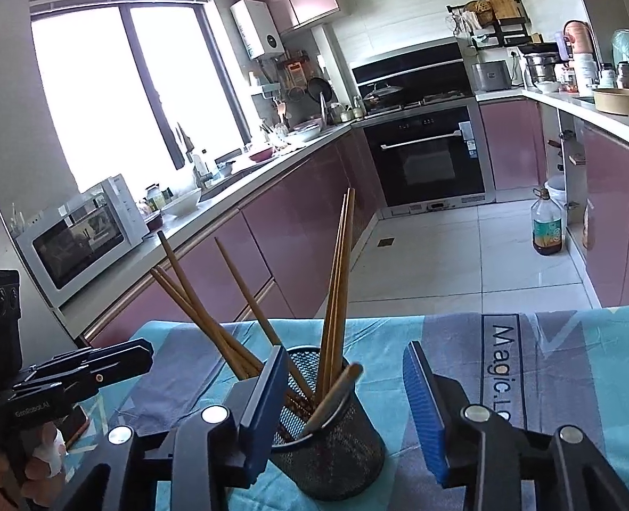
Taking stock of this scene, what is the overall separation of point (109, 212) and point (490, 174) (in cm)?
219.4

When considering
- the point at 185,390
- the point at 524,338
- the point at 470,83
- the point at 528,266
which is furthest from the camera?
the point at 470,83

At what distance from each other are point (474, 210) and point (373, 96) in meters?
1.10

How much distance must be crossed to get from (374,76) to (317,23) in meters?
0.69

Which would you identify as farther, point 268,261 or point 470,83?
point 470,83

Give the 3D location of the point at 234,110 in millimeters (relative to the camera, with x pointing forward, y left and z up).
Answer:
(2227, 610, 1077)

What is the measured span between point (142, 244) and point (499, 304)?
1436mm

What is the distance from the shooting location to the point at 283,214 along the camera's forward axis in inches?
56.78

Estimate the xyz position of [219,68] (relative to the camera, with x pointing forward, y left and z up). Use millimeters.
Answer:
(2081, 734, 1393)

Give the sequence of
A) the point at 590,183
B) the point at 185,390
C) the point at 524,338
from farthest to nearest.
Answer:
the point at 590,183
the point at 185,390
the point at 524,338

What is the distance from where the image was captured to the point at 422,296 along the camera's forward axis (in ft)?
5.04

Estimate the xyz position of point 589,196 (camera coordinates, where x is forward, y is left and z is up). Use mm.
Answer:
(891, -1021, 242)

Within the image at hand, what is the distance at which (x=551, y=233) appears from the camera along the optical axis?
4.318 feet

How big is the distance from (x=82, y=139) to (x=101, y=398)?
1355 millimetres

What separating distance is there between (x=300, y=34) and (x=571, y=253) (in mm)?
2649

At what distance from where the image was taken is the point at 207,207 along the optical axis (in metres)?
1.07

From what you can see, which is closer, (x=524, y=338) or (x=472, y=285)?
(x=524, y=338)

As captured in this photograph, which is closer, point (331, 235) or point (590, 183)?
point (590, 183)

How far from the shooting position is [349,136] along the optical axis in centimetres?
223.5

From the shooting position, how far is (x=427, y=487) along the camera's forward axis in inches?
7.22

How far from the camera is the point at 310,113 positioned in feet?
8.48

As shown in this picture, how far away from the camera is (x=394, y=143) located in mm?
2157

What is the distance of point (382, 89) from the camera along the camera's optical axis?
7.086 ft
